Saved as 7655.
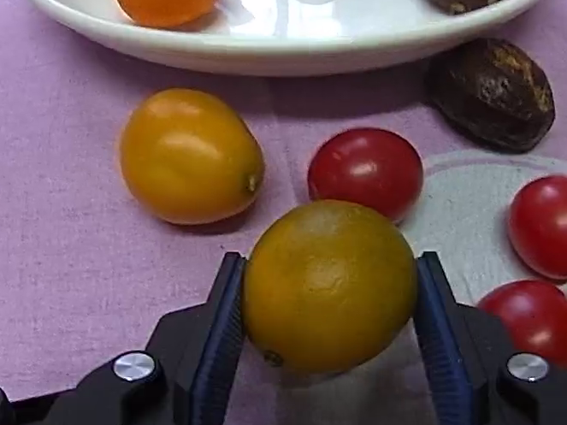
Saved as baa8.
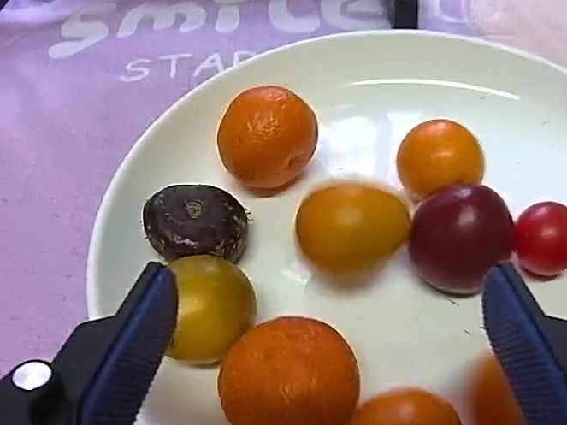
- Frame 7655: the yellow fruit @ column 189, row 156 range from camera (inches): 5.2
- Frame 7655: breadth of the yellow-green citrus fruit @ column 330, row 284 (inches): 1.4
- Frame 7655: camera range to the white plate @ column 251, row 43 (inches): 5.6
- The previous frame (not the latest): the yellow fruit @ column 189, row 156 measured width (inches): 1.6
